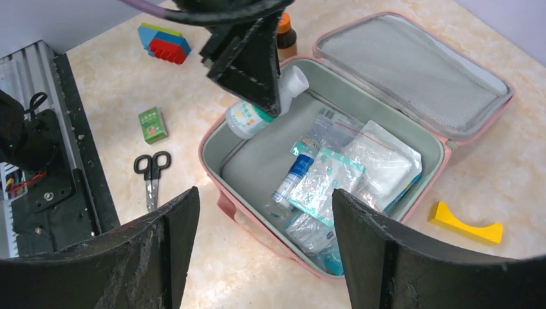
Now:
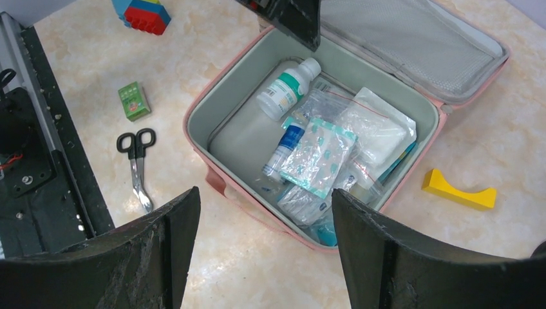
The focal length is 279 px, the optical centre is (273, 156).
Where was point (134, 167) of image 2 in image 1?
[149, 188]
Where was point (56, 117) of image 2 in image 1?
[79, 137]
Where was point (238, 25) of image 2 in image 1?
hidden
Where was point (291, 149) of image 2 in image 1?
[300, 177]
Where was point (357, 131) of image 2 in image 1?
[365, 163]
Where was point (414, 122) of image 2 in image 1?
[419, 155]
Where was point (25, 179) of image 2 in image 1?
[46, 195]
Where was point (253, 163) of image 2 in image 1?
[263, 189]
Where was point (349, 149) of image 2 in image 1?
[357, 179]
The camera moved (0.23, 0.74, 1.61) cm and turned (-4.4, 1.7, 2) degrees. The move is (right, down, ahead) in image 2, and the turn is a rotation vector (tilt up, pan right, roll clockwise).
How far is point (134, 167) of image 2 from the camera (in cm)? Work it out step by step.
In image 1: (149, 188)
Lens distortion: small
With the camera's turn undone = (149, 188) rotated by (4.4, -1.7, -2) degrees = (141, 171)
Disparity in x = 141 − 134 = 7 px, too small to triangulate
Estimated depth ≈ 42.1 cm
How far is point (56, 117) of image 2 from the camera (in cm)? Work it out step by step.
In image 1: (79, 137)
Lens distortion: small
With the camera's turn undone = (79, 137) rotated by (4.4, -1.7, -2) degrees = (64, 122)
Disparity in x = 64 − 56 = 8 px, too small to triangulate
Estimated depth ≈ 48.0 cm
